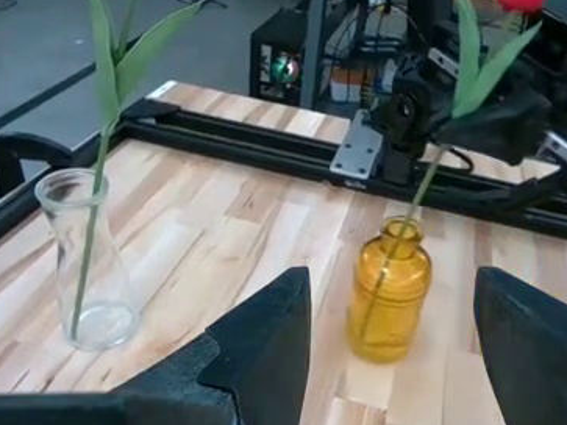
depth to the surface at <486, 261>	55 cm
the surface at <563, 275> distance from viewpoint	54 cm
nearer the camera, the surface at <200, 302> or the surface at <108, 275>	the surface at <108, 275>
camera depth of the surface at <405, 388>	42 cm
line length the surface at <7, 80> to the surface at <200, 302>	272 cm
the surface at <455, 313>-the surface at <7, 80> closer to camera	the surface at <455, 313>
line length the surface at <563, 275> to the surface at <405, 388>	26 cm
